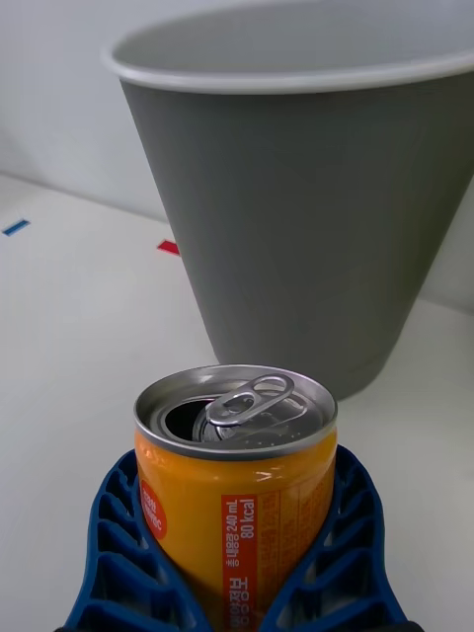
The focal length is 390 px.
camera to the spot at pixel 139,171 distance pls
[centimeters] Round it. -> around 49 centimeters
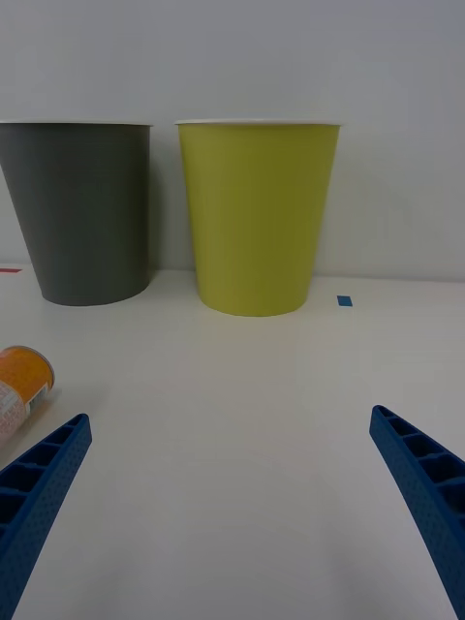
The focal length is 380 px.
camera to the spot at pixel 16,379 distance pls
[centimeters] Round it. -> around 29 centimeters
